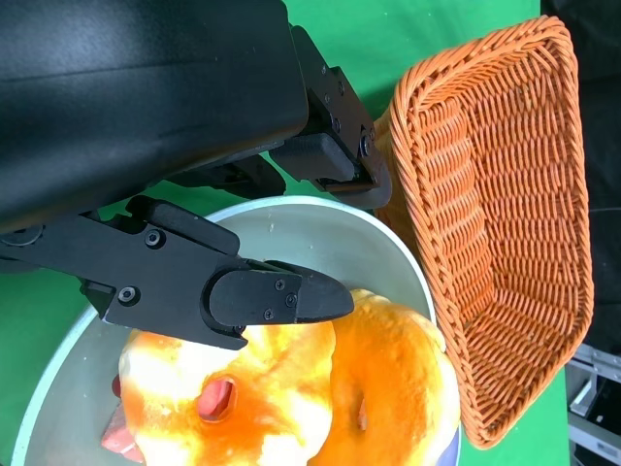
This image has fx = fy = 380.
Question: Between the surface at (478, 16) and the surface at (132, 170), which is nearer the lens?
Answer: The surface at (132, 170).

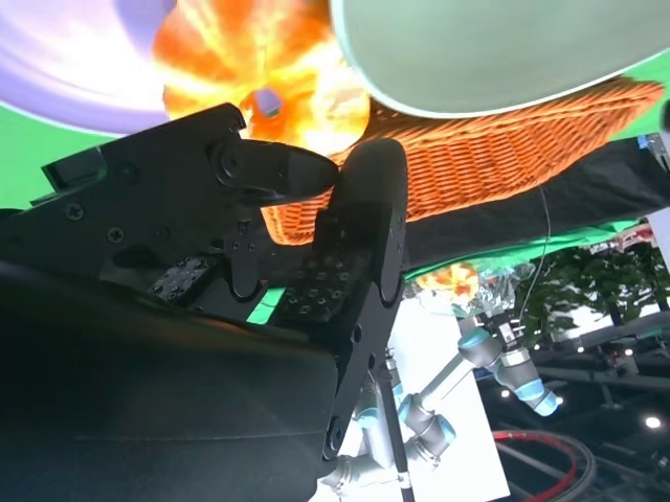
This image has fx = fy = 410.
Question: Between the surface at (129, 121) and the surface at (594, 60), which is nearer the lens?
Answer: The surface at (594, 60).

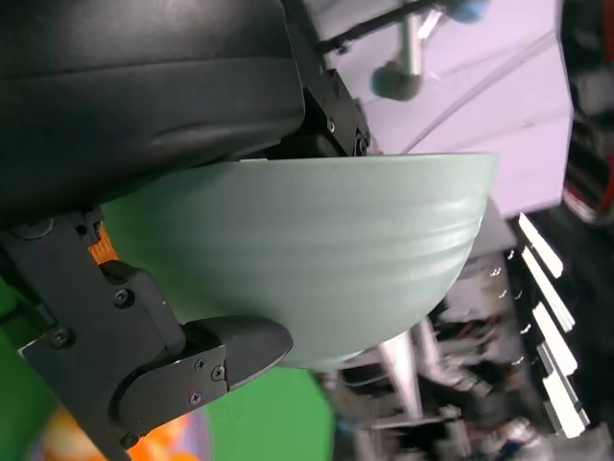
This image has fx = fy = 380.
Question: Between the surface at (108, 356) and the surface at (396, 251), which is nearer the lens?
Answer: The surface at (108, 356).

